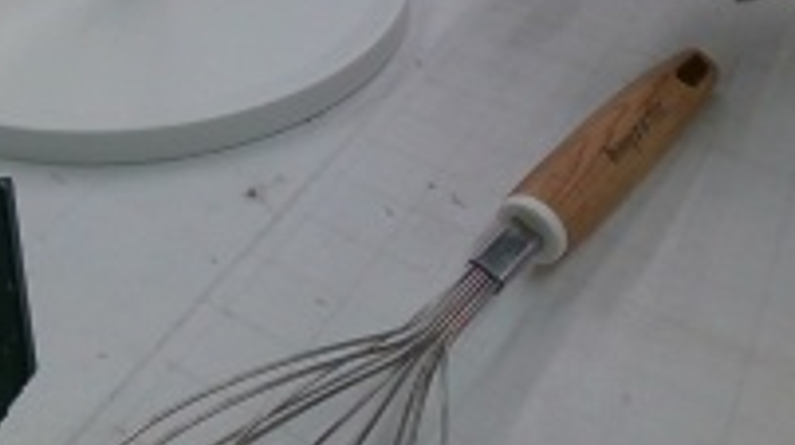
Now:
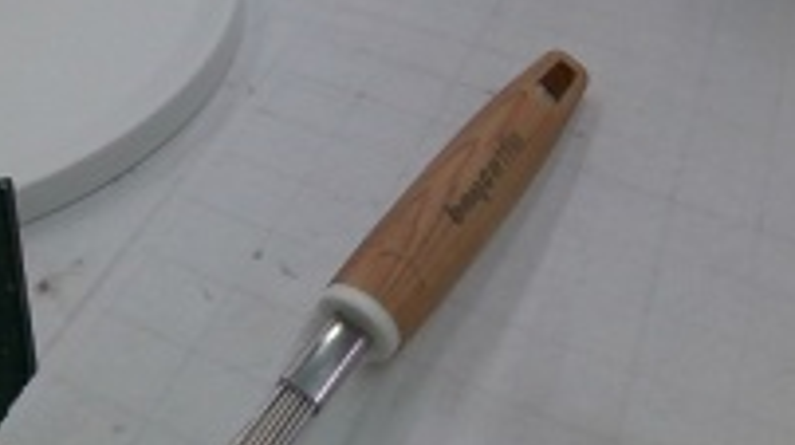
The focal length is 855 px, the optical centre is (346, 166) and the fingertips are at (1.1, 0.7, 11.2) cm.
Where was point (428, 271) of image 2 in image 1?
[590, 196]
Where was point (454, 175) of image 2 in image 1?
[610, 126]
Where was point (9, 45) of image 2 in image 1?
[216, 11]
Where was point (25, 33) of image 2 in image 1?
[229, 3]
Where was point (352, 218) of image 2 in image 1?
[512, 165]
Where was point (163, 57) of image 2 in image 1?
[346, 29]
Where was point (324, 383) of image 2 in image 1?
[505, 268]
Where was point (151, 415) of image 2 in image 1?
[348, 295]
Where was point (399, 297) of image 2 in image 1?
[568, 210]
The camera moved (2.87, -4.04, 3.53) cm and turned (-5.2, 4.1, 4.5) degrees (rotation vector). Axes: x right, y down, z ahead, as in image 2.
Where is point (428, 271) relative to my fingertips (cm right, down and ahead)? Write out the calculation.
Same point in image 1: (590, 196)
Lens distortion: small
Corrected for the turn = (590, 196) rotated by (5.2, -4.1, -4.5) degrees = (524, 102)
Parallax in y = 102 - 271 = -169 px
Pixels from centre = 102 - 166 = -64 px
Depth = (focal length * move down - pixels from centre * move ahead) / parallax = (855 * (-4.04) - (-64) * 3.53) / (-169) = (-3454.2 - (-225.92)) / (-169) = -3228.28 / (-169) = 19.1 cm
Right of the camera = (x - centre x) * depth / focal length = (428 - 346) * 19.1 / 855 = 1.8 cm
Down from the camera = (y - centre y) * depth / focal length = (271 - 166) * 19.1 / 855 = 2.3 cm
Offset = (right, down, depth) - fingertips = (1.8, 2.3, 19.1) - (1.1, 0.7, 11.2) = (0.7, 1.6, 7.9) cm
Between the fingers? no
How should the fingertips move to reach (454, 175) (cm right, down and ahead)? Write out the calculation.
Same point in image 1: (610, 126)
Lens distortion: small
Corrected for the turn = (610, 126) rotated by (5.2, -4.1, -4.5) degrees = (540, 31)
Parallax in y = 31 - 175 = -144 px
Pixels from centre = 31 - 166 = -135 px
Depth = (focal length * move down - pixels from centre * move ahead) / parallax = (855 * (-4.04) - (-135) * 3.53) / (-144) = (-3454.2 - (-476.55)) / (-144) = -2977.65 / (-144) = 20.7 cm
Right of the camera = (x - centre x) * depth / focal length = (454 - 346) * 20.7 / 855 = 2.6 cm
Down from the camera = (y - centre y) * depth / focal length = (175 - 166) * 20.7 / 855 = 0.2 cm
Offset = (right, down, depth) - fingertips = (2.6, 0.2, 20.7) - (1.1, 0.7, 11.2) = (1.5, -0.5, 9.5) cm
Between the fingers? no
